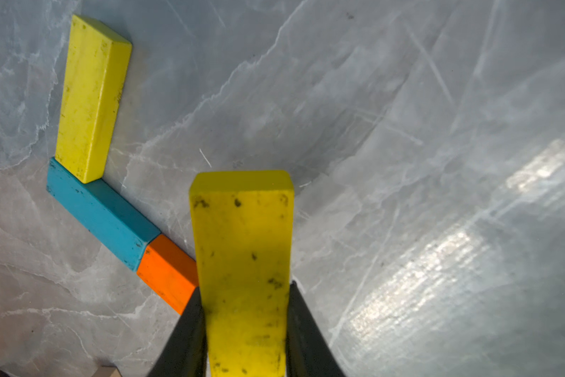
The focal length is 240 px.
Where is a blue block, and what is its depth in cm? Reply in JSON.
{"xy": [93, 203], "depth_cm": 15.9}
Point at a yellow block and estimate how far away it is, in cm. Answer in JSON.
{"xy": [240, 203], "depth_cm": 6.6}
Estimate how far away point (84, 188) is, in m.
0.159
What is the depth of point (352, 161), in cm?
10.7
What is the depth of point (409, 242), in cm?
10.6
